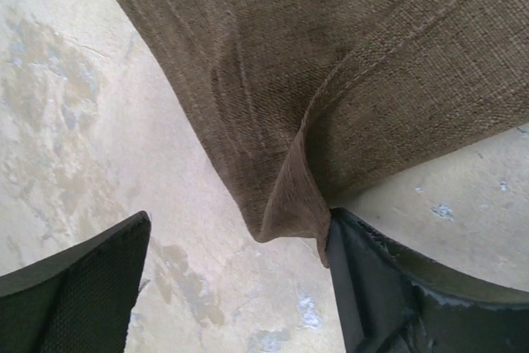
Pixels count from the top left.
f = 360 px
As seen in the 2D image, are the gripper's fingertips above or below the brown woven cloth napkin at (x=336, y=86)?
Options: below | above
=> below
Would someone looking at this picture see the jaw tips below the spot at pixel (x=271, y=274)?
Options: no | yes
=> no
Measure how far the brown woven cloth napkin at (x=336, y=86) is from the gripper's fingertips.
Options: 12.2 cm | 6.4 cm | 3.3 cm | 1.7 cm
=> 6.4 cm
